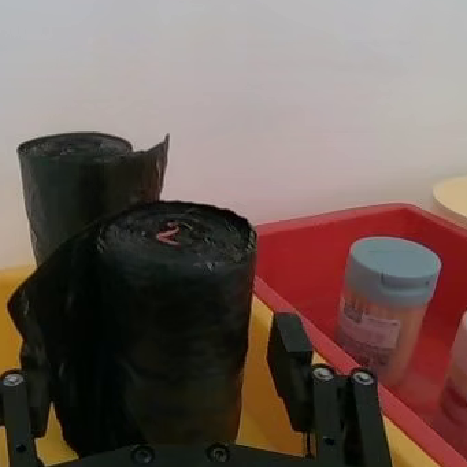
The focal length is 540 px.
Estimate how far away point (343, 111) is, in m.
0.441
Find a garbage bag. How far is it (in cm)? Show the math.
Pixel: (133, 319)
Edges: (22, 338), (248, 316)
Size in pixels = √((248 − 22)² + (338 − 316)²) = 227 px
Actual size ≈ 6.1 cm
Depth = focal length × actual size / size in pixels = 540 × 6.1 / 227 = 14.5 cm
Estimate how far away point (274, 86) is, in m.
0.407
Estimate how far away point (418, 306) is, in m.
0.303
